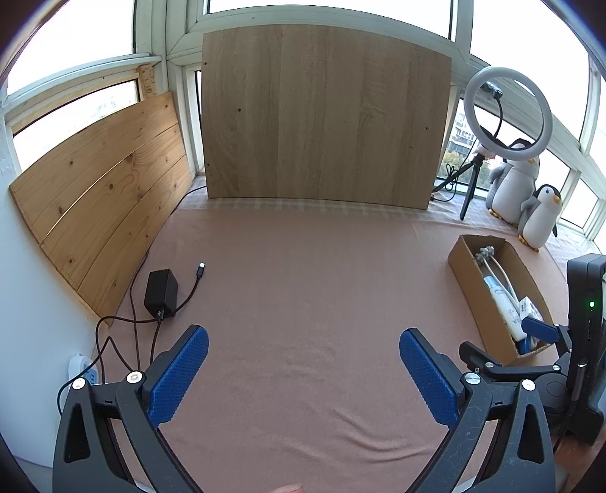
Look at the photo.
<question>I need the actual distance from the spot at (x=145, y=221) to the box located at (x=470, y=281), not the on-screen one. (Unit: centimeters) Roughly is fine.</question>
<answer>roughly 67 centimeters</answer>
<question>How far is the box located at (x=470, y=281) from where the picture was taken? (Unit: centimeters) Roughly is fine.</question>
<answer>roughly 37 centimeters</answer>
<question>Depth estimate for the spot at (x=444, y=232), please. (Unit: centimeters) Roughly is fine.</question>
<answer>roughly 52 centimeters</answer>
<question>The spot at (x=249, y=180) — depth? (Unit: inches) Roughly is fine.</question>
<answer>roughly 22 inches</answer>
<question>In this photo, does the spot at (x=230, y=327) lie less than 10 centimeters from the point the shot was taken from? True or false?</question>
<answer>false</answer>
